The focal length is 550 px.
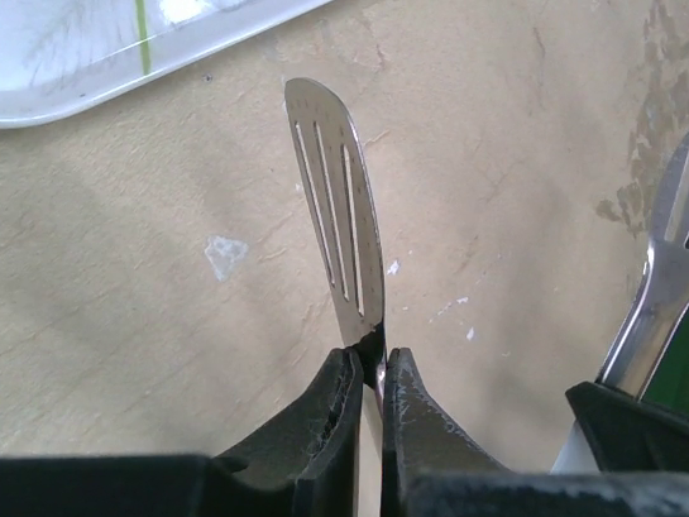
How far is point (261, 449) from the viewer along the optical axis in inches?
3.15

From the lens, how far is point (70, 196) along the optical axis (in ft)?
0.615

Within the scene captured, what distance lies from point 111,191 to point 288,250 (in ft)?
0.233

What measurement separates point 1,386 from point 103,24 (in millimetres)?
119

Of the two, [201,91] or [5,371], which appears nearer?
[5,371]

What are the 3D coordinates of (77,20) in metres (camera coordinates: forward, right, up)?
(0.178, -0.082, 0.073)

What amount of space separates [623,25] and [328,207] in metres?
0.324

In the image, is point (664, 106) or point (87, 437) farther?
point (664, 106)

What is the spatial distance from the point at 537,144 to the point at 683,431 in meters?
0.182

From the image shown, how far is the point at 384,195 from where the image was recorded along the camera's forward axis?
0.849 ft

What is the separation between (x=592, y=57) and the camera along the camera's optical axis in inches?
13.35

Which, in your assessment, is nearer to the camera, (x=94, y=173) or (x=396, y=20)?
(x=94, y=173)

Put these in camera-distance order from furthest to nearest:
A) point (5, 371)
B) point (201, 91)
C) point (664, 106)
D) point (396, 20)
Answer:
point (664, 106) → point (396, 20) → point (201, 91) → point (5, 371)

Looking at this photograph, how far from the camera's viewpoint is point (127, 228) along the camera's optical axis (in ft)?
0.650

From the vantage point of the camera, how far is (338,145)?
132mm

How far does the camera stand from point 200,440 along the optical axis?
22.2 centimetres

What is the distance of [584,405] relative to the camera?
0.233 meters

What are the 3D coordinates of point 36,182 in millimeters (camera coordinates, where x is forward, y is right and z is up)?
(182, -96, 24)

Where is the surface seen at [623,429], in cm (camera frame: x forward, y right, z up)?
(21.7, 11.9, -7.2)

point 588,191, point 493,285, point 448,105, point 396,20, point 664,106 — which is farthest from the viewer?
point 664,106

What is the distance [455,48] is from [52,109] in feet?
0.612

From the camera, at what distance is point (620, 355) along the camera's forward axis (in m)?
0.227

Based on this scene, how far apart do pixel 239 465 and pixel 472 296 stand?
0.247 m
